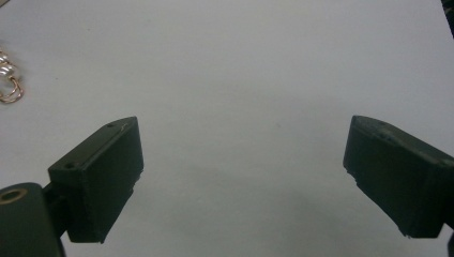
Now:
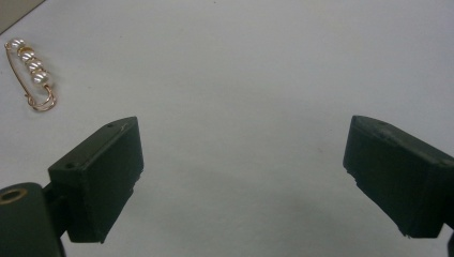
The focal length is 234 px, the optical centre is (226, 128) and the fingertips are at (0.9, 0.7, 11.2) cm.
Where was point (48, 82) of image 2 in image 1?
[14, 75]
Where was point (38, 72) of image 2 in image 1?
[3, 65]
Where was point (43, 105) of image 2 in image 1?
[9, 97]
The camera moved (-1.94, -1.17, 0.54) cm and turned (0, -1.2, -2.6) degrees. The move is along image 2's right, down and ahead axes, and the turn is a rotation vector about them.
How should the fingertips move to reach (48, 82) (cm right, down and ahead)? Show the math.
In image 1: (14, 75)
Lens distortion: small
Without the rotation = (14, 75) rotated by (0, 1.2, 2.6) degrees = (25, 67)
Shift in x = 25 - 48 = -23 px
Pixels from centre = 25 - 226 = -201 px
Depth = (focal length * move right - pixels from centre * move ahead) / shift = (234 * (-1.94) - (-201) * 0.54) / (-23) = (-453.96 - (-108.54)) / (-23) = -345.42 / (-23) = 15.0 cm
Right of the camera = (x - centre x) * depth / focal length = (48 - 226) * 15.0 / 234 = -11.4 cm
Down from the camera = (y - centre y) * depth / focal length = (82 - 128) * 15.0 / 234 = -2.9 cm
Offset = (right, down, depth) - fingertips = (-11.4, -2.9, 15.0) - (0.9, 0.7, 11.2) = (-12.3, -3.6, 3.8) cm
Between the fingers? no
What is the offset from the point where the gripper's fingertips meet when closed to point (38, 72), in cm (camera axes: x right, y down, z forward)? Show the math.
In image 1: (3, 65)
Lens distortion: small
Without the rotation = (3, 65) rotated by (0, 1.2, 2.6) degrees = (15, 56)
Shift in x = 15 - 38 = -23 px
Pixels from centre = 15 - 226 = -211 px
Depth = (focal length * move right - pixels from centre * move ahead) / shift = (234 * (-1.94) - (-211) * 0.54) / (-23) = (-453.96 - (-113.94)) / (-23) = -340.02 / (-23) = 14.8 cm
Right of the camera: about -12.1 cm
Down from the camera: about -3.6 cm
Offset = (right, down, depth) - fingertips = (-12.1, -3.6, 14.8) - (0.9, 0.7, 11.2) = (-13.0, -4.3, 3.6) cm
Between the fingers? no
